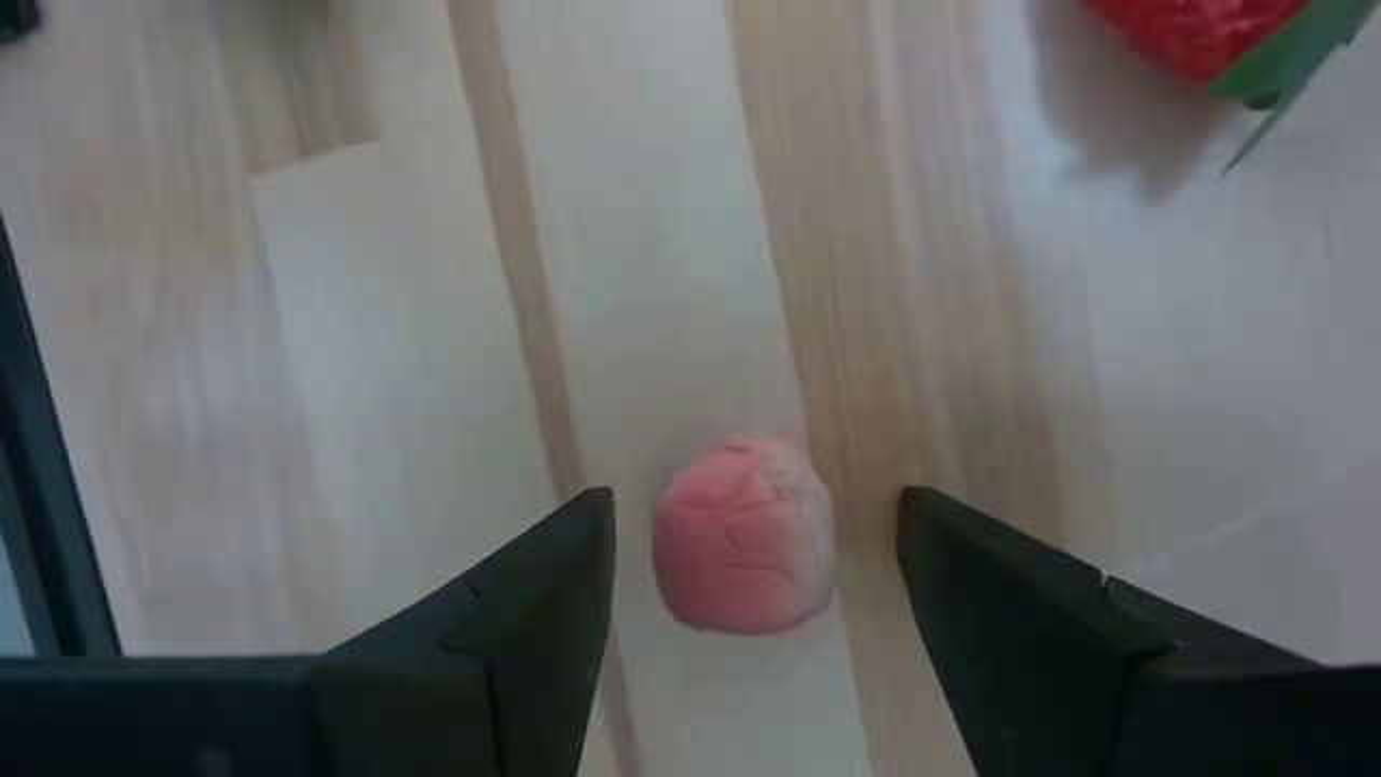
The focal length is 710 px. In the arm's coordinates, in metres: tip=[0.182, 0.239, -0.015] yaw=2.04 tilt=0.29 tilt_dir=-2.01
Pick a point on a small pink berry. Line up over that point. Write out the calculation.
Small pink berry: at (743, 536)
Spot straight below the gripper: (761, 512)
Error right in the picture ≈ -0.002 m
Error up in the picture ≈ 0.001 m
Picture right, in the arm's axes = (cos(yaw), sin(yaw)) = (cos(2.04), sin(2.04)) = (-0.452, 0.892)
Picture up, in the arm's axes = (-sin(yaw), cos(yaw)) = (-0.892, -0.452)
Move = error right · picture right + error up · picture up = -0.002 · (-0.452, 0.892) + 0.001 · (-0.892, -0.452) = (0.000, -0.002) m
New position = tip + move = (0.182, 0.239) + (0.000, -0.002) = (0.182, 0.237) m
Length of the move = √(0.000² + (-0.002)²) = 0.002 m
Lined up before moving (within 0.02 m)? 0.002 < 0.02, so yes
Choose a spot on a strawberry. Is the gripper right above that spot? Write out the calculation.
Strawberry: at (1198, 39)
Spot straight below the gripper: (761, 512)
Error right in the picture ≈ 0.051 m
Error up in the picture ≈ 0.063 m
Picture right, in the arm's axes = (cos(yaw), sin(yaw)) = (cos(2.04), sin(2.04)) = (-0.452, 0.892)
Picture up, in the arm's axes = (-sin(yaw), cos(yaw)) = (-0.892, -0.452)
Move = error right · picture right + error up · picture up = 0.051 · (-0.452, 0.892) + 0.063 · (-0.892, -0.452) = (-0.079, 0.017) m
New position = tip + move = (0.182, 0.239) + (-0.079, 0.017) = (0.103, 0.256) m
Length of the move = √((-0.079)² + 0.017²) = 0.081 m
Lined up (within 0.02 m)? 0.081 ≥ 0.02, so no
